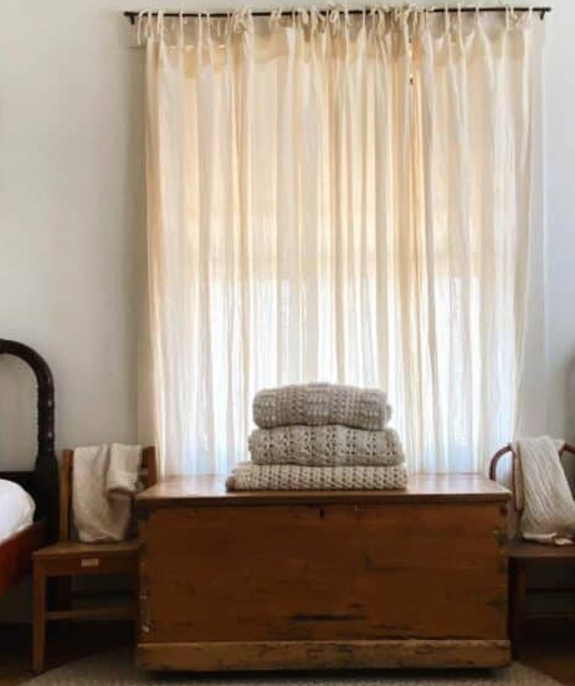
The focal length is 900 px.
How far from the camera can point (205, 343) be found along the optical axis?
308 centimetres

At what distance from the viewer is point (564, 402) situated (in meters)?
3.15

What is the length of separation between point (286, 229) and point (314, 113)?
0.41 m

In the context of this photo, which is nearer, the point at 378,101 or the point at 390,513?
the point at 390,513

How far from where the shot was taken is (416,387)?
3.06 metres

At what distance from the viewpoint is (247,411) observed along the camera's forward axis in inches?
121

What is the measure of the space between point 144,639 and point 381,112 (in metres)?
1.83

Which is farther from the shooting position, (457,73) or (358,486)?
(457,73)

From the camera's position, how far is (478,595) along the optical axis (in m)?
2.53

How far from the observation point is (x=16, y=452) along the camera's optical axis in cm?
320

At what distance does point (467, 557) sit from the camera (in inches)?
99.7

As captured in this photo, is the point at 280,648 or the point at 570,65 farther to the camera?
the point at 570,65

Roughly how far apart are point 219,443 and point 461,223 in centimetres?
111

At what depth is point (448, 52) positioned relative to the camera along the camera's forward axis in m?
3.06

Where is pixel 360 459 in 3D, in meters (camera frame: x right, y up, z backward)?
(0.21, -0.34, -2.65)

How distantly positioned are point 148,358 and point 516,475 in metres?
1.30

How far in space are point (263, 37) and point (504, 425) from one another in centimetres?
158

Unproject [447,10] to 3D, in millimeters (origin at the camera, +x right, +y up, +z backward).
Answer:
(557, 1156, -3059)

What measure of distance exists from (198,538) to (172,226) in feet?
3.54

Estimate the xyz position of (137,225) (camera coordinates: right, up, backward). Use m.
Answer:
(-0.53, 0.41, -3.17)

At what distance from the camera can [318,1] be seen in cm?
312
